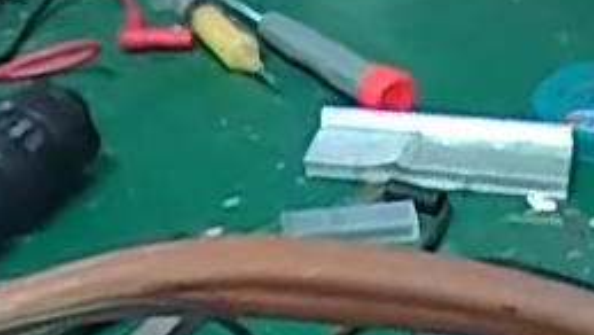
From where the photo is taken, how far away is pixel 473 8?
63.7 cm

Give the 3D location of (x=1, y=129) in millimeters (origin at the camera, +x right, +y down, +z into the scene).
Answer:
(-106, -14, 488)

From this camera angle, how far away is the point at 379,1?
0.689 meters

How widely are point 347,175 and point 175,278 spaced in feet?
0.695

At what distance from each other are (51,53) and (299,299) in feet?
1.011

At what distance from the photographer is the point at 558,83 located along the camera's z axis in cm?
52.9

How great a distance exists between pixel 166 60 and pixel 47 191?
0.114 metres

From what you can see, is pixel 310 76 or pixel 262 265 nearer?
pixel 262 265

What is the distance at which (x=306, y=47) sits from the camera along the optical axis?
0.583m

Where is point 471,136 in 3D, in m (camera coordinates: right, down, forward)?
(0.066, -0.012, 0.510)

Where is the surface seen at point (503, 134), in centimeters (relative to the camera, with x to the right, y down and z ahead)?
(7.8, -1.2, 50.6)

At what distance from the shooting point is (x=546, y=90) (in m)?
0.521

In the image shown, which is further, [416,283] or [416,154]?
[416,154]

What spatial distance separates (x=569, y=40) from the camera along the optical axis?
58.0cm

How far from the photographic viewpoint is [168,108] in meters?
0.577

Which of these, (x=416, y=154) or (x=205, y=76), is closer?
(x=416, y=154)

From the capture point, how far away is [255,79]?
0.572m

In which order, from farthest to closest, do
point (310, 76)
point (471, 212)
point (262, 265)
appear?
point (310, 76)
point (471, 212)
point (262, 265)

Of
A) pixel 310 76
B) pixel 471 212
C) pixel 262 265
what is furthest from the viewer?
pixel 310 76

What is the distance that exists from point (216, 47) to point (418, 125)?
4.69 inches

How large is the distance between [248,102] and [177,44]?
6.3 cm

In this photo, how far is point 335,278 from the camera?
11.73 inches

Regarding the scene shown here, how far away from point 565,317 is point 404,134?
0.205 metres
